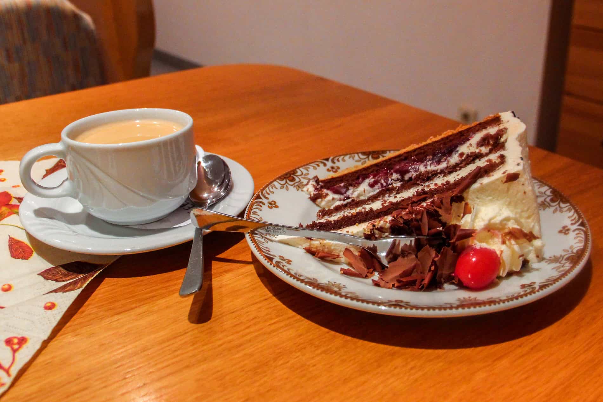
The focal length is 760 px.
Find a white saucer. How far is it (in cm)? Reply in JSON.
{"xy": [111, 237], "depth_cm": 44.3}
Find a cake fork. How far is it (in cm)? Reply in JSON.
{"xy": [284, 229], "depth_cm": 42.6}
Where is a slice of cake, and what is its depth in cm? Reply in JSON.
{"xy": [438, 200], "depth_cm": 44.0}
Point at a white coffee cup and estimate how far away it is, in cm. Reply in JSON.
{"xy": [122, 168], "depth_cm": 42.7}
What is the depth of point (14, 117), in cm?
64.4
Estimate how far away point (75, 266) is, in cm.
42.5
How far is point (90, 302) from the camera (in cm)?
40.2
